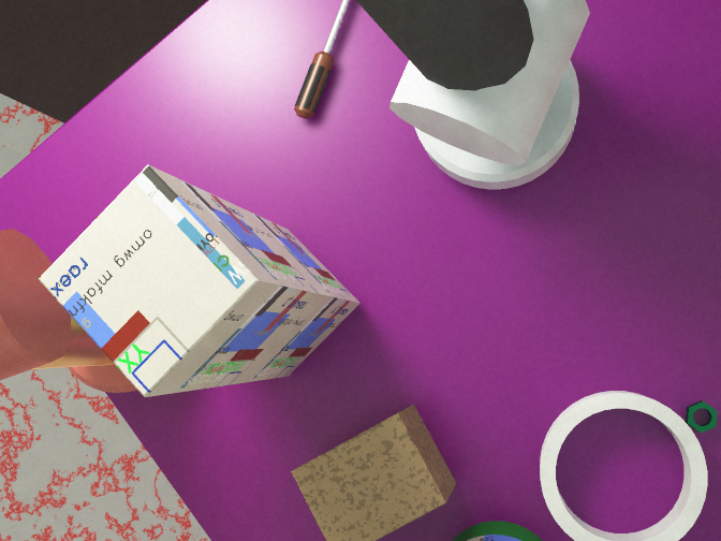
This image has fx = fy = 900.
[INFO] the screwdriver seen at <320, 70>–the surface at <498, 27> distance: 0.209 m
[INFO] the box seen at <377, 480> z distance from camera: 0.493 m
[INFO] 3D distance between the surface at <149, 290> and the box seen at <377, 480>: 0.191 m
